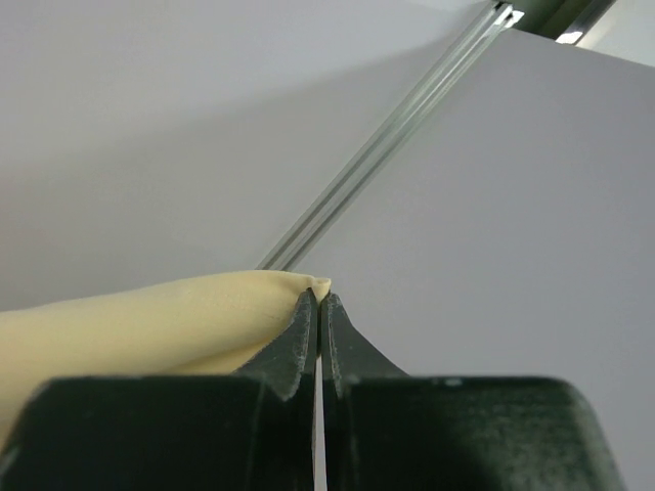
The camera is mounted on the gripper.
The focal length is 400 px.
How far away does the spot at column 528, row 366 sit from the point where this was shot in millimeters?

400 mm.

Estimate how far from the lens the spot at column 408, row 153 is. Report lengths in millimeters.

538 mm.

How far into the scene is the spot at column 522, row 215, counting from the camera in millimeters?

444 mm.

I'd like the distance from the camera to the spot at column 585, row 229. Report lengths in millimeters.

407 mm.

Can you estimate how far the spot at column 492, row 51 is from the spot at column 408, row 153 in millimeters?

170 mm.

How far does the spot at column 439, row 382 lie from the point of view of this shot in millimeters?

34 mm.

How far is the spot at column 492, row 51 from me, looking through this camera in millimeters?

519 mm.

The spot at column 201, row 103 — depth in millimeters?

402 mm.

